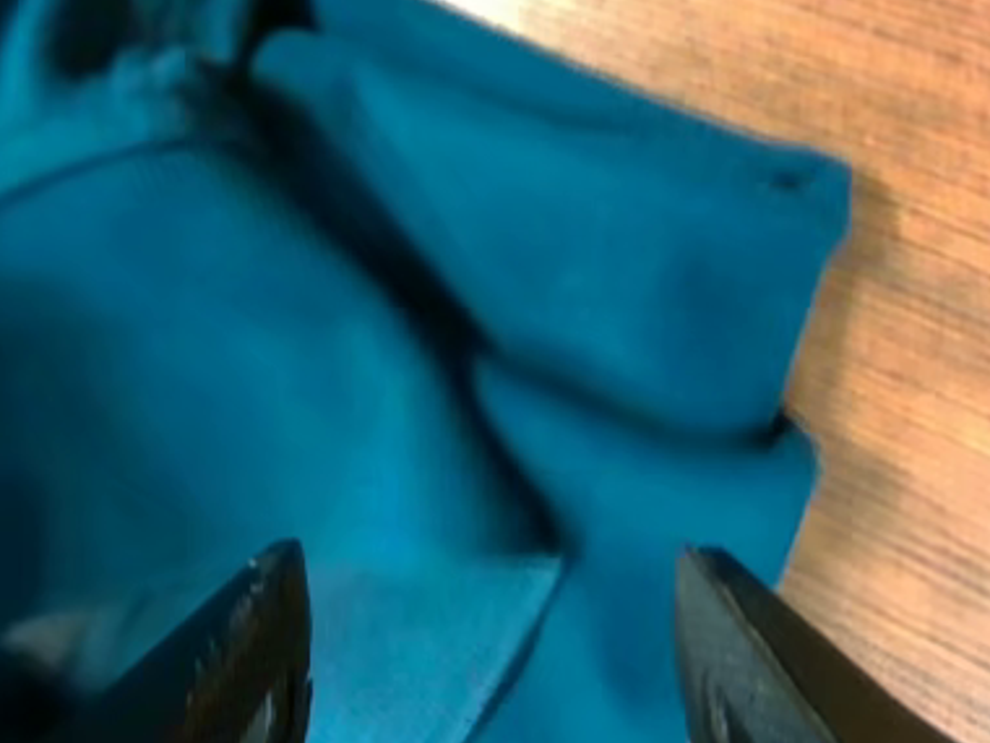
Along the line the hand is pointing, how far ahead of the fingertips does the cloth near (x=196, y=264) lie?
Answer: 62 mm.
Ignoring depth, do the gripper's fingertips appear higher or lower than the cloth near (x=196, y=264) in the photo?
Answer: Lower.
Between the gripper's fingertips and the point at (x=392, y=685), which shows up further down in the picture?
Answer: The point at (x=392, y=685).
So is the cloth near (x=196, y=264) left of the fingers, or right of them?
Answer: Left.
